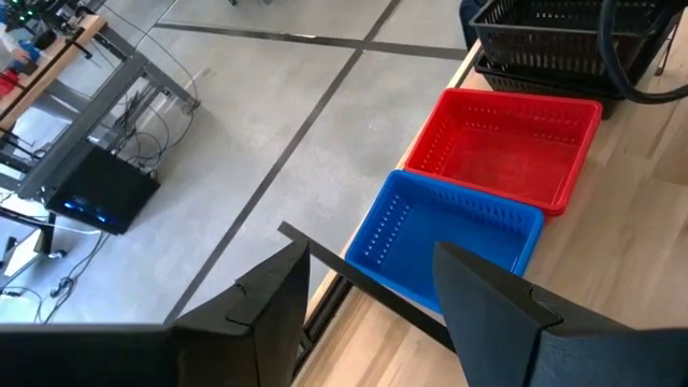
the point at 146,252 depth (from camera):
237 centimetres
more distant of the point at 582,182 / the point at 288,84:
The point at 288,84
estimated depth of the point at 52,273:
285 centimetres
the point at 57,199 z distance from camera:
244 centimetres
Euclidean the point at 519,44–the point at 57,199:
305 centimetres
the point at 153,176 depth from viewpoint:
285 centimetres
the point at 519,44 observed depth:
39 centimetres
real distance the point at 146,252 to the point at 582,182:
261 centimetres
